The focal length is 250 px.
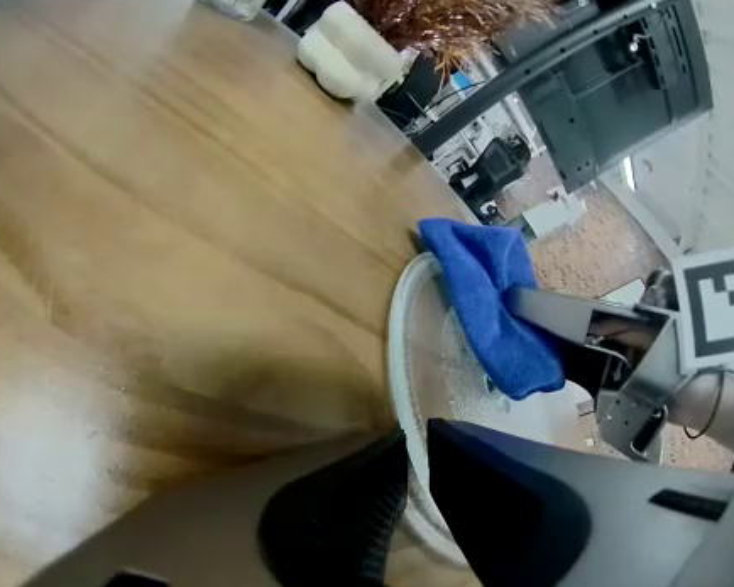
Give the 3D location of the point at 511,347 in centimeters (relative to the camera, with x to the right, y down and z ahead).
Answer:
(10.5, 4.0, 16.4)

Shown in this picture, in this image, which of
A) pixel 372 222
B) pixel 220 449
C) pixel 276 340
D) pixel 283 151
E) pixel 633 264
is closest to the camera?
pixel 220 449

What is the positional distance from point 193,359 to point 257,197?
8.1cm

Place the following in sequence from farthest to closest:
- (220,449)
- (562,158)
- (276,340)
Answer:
1. (562,158)
2. (276,340)
3. (220,449)

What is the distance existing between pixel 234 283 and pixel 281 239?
0.034 m

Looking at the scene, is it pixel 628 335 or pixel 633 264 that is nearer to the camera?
pixel 628 335

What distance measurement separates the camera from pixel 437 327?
0.170 metres

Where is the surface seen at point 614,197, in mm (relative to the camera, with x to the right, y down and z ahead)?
(4045, -1712, 2929)

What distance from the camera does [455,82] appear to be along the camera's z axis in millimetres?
2143

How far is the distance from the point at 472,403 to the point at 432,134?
56.0 centimetres

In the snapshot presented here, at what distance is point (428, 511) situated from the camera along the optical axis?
0.097 meters

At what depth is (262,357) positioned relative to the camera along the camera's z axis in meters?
0.087

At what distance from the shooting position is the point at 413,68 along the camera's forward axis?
1.517m

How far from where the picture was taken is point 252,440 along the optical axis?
7.1cm

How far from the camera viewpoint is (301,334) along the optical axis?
4.03 inches

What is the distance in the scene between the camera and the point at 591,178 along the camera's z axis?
570 mm

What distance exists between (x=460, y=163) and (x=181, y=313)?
337.5cm

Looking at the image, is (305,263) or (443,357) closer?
(305,263)

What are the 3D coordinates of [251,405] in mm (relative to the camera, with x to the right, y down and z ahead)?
(-38, 35, 76)

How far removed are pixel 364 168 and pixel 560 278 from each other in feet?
14.328

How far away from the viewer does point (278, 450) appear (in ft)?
0.243

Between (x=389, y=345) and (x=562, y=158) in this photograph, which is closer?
(x=389, y=345)

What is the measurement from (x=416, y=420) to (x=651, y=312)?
0.161 metres
